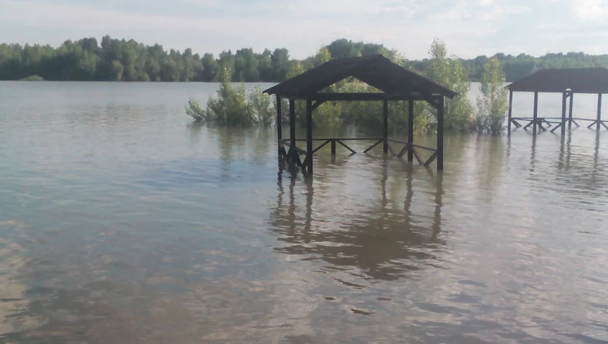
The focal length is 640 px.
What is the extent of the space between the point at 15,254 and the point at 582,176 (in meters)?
17.0

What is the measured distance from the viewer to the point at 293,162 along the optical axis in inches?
801

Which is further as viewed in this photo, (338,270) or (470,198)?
(470,198)

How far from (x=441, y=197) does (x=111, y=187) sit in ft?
29.2

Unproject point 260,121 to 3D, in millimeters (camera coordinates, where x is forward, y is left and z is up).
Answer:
(42405, 2913, 3375)

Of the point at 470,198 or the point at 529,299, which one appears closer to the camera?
the point at 529,299

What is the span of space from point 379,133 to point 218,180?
66.4 ft

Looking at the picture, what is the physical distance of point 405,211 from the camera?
49.0ft

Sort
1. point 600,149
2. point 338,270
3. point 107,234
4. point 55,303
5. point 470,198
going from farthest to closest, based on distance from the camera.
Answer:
point 600,149 → point 470,198 → point 107,234 → point 338,270 → point 55,303

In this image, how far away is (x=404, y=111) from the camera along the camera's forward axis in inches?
1446

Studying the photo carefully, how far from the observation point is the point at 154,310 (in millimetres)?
8272

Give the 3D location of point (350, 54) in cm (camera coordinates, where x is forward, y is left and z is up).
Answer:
(6749, -488, 1245)

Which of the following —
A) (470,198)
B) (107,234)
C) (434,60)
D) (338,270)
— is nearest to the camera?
(338,270)

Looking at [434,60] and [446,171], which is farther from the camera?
[434,60]

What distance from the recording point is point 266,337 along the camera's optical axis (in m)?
7.49

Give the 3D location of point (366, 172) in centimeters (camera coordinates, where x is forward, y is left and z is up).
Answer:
(2130, -209, -3)

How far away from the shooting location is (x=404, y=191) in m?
17.6

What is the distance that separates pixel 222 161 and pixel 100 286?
14679 millimetres

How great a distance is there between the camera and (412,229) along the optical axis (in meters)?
13.1

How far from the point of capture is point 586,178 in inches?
794

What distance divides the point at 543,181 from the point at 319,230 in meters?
9.58

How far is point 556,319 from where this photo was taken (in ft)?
26.7

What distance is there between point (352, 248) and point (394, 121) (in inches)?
1052
